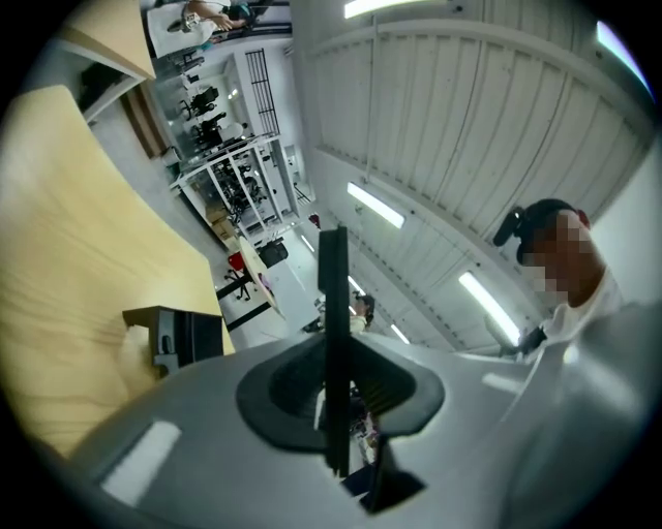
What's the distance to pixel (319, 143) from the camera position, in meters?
2.93 meters.
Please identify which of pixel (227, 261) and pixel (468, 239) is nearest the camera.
Pixel (468, 239).
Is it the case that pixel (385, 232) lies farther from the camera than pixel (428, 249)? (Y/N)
Y.
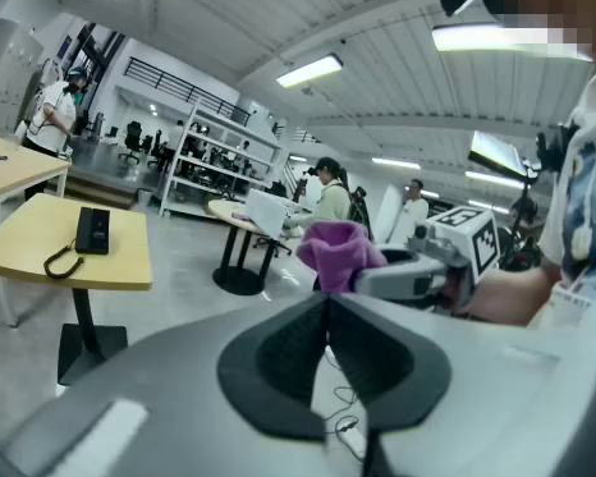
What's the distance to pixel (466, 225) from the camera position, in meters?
0.16 meters.
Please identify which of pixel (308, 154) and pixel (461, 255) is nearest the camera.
Pixel (461, 255).
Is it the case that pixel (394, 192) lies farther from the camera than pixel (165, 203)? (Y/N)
Y.
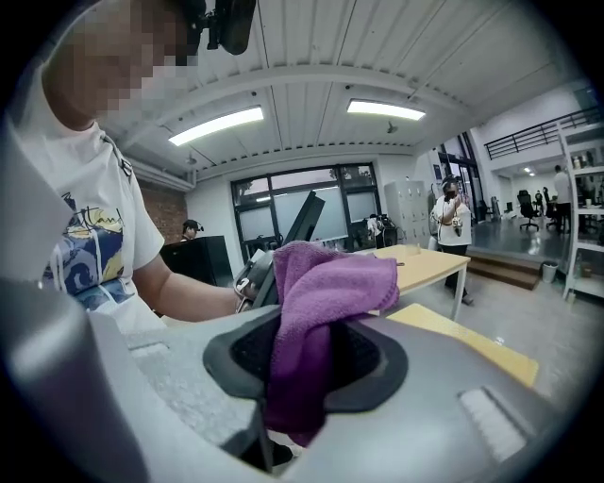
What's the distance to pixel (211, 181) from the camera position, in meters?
2.76 meters.
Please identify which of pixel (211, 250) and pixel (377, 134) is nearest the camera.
Pixel (211, 250).
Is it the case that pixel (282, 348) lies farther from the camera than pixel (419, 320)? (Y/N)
N.
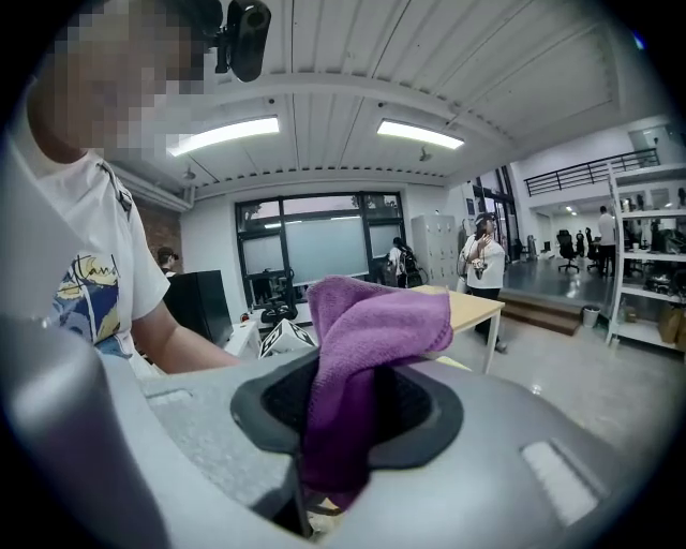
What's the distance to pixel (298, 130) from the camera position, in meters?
1.58 meters.
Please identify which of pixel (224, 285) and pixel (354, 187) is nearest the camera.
Pixel (224, 285).
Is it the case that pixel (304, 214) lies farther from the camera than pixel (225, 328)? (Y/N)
Y.
